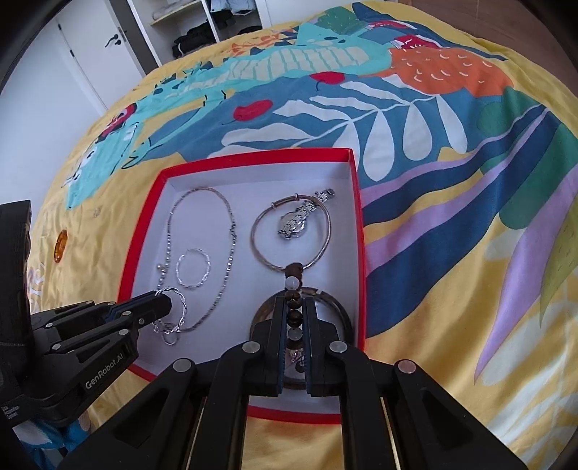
From the camera, how far is the surface at (223, 60)? In centimeters, please. Tell me briefly. -> The range from the camera to the surface at (223, 60) is 47.9 centimeters.
From the camera, how far is the surface at (125, 234)? In centimeters, please. Tell me briefly. -> The range from the camera to the surface at (125, 234) is 23.3 centimeters.
From the camera, how far is the surface at (152, 128)? In centimeters, please. Tell me briefly. -> The range from the camera to the surface at (152, 128) is 34.4 centimeters.
